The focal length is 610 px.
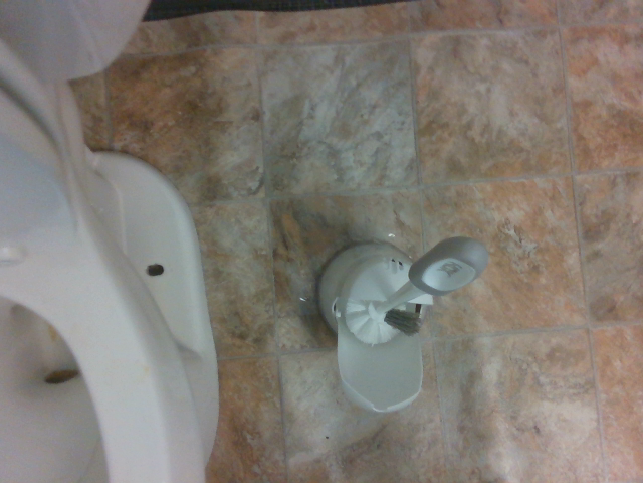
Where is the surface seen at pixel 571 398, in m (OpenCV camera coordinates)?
(0.307, 0.204, 0.762)

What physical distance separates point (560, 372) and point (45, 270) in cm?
61.4

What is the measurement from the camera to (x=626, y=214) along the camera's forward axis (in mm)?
779

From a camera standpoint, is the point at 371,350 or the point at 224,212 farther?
the point at 224,212

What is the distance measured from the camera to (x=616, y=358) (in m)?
0.767

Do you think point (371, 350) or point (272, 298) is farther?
point (272, 298)

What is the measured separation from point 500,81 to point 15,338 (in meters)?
0.636

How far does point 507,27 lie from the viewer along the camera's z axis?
78.5 centimetres

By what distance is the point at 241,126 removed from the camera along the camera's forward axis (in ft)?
2.553

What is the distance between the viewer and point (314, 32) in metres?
0.782

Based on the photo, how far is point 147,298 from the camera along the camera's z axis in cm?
43.9

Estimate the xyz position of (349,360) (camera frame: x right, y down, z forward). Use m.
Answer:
(0.027, 0.132, 0.635)

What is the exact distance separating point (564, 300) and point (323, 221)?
0.318 m

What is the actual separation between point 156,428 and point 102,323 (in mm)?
77

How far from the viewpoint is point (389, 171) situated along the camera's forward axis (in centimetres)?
77.9

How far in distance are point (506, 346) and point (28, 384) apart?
1.797 ft

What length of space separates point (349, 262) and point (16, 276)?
1.241 feet

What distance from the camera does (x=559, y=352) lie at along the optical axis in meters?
0.766

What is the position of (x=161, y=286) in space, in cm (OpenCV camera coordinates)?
(-19.7, 6.4, 74.7)

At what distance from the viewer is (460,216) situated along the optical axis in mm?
775

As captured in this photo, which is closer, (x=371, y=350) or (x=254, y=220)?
(x=371, y=350)
